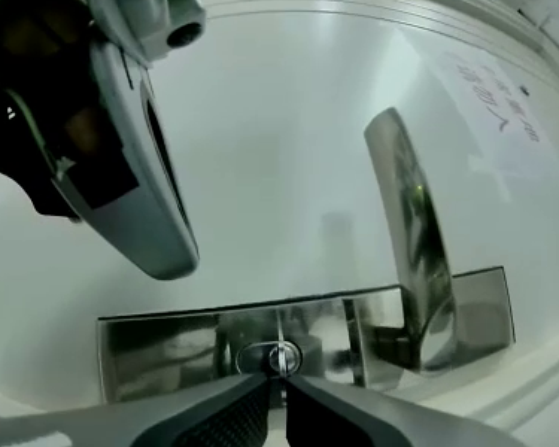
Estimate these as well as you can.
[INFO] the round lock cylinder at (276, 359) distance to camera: 12.3 centimetres
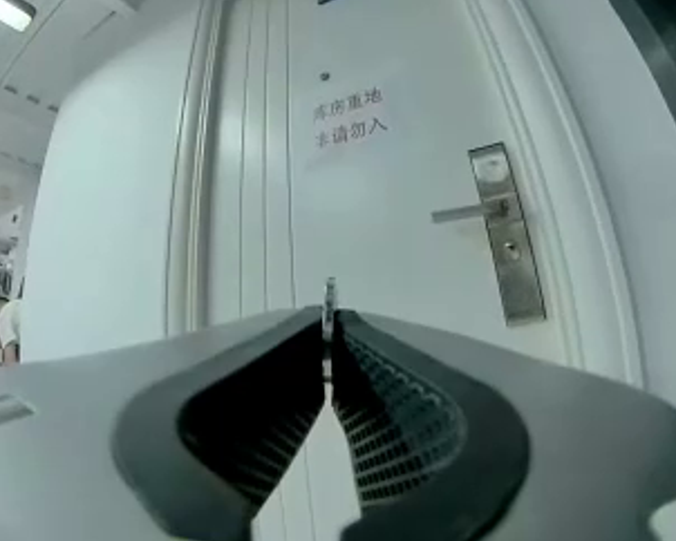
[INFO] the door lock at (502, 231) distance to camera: 58.5 centimetres
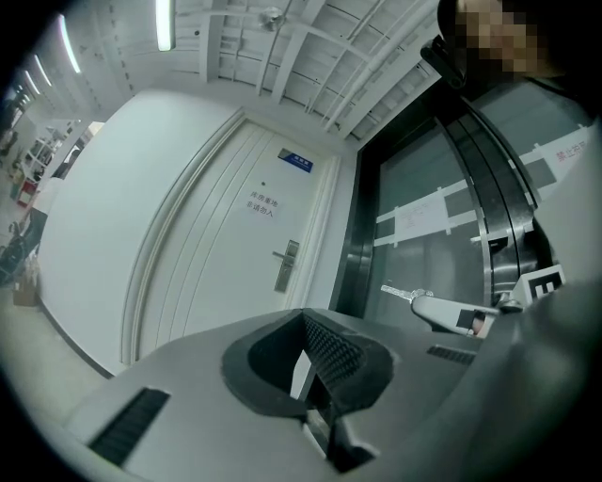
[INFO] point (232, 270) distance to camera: 77.7 centimetres
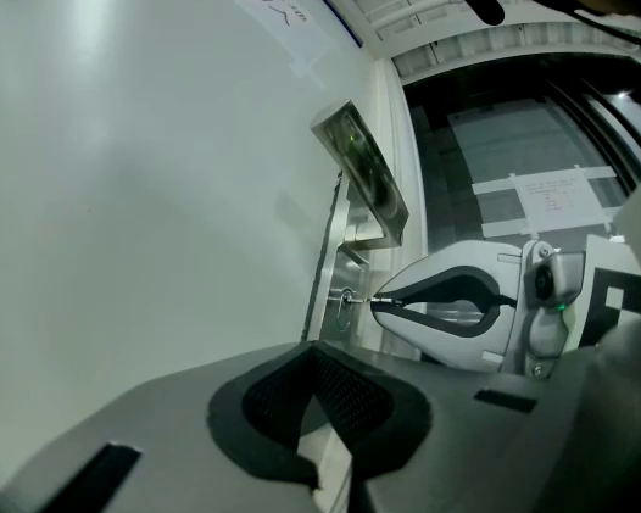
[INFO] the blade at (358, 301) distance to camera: 18.4 centimetres
